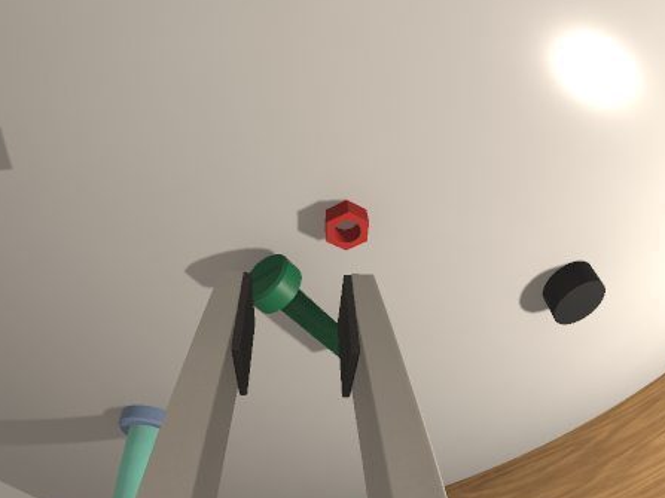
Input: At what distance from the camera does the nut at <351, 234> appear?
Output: Relative to the camera, the nut at <351, 234> sits at a depth of 0.255 metres.
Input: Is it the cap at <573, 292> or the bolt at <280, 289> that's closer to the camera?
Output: Of the cap at <573, 292> and the bolt at <280, 289>, the one in front from the camera's view is the bolt.
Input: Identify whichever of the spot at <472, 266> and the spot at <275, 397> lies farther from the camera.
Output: Seen from the camera, of the spot at <472, 266> and the spot at <275, 397> the further one is the spot at <275, 397>.
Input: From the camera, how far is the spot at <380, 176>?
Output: From the lens, the spot at <380, 176> is about 0.236 metres away.
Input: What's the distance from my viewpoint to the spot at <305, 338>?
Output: The distance from the camera to the spot at <305, 338> is 0.331 metres.
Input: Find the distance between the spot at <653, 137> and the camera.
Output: Relative to the camera, the spot at <653, 137> sits at a depth of 0.224 metres.
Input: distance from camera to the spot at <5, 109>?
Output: The spot at <5, 109> has a depth from the camera of 0.182 metres.
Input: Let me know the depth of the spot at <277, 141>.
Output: The distance from the camera to the spot at <277, 141> is 0.218 metres.
